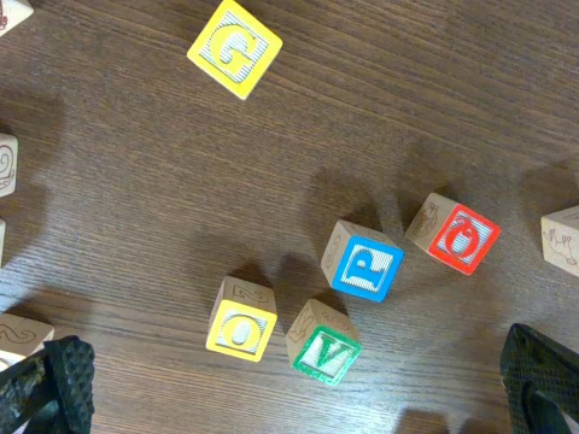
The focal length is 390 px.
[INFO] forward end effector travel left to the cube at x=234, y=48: 11.2 centimeters.
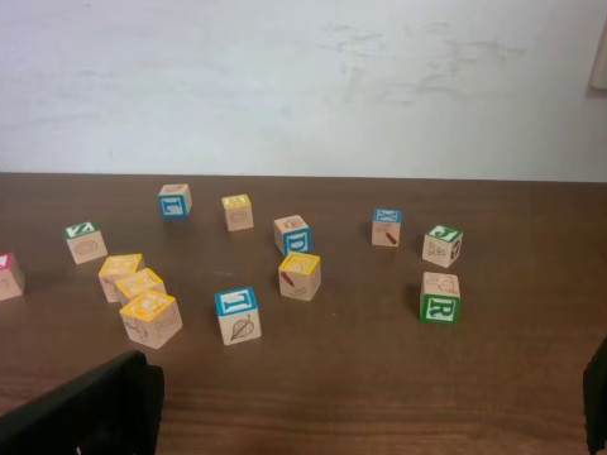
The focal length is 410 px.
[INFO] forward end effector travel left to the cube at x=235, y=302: 19.8 centimeters.
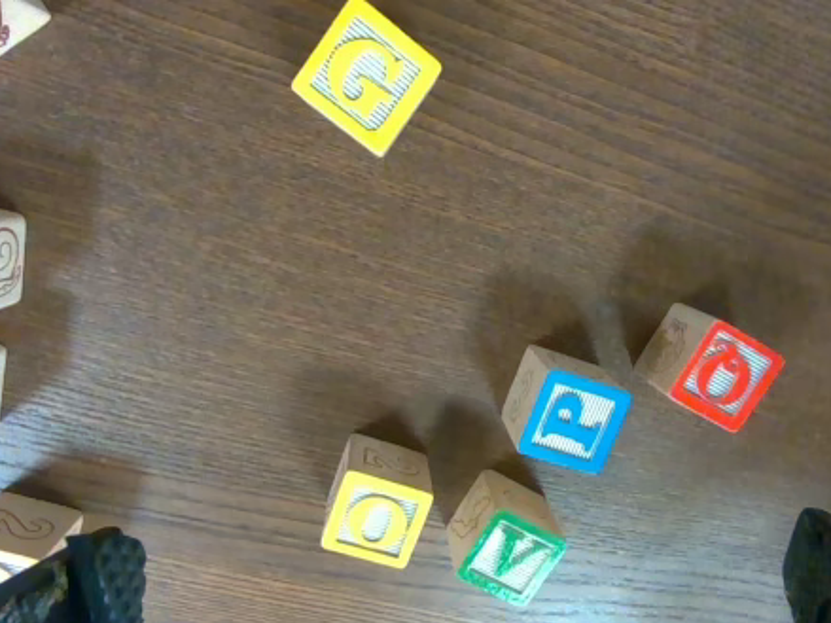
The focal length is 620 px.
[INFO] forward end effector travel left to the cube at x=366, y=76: 11.2 centimeters.
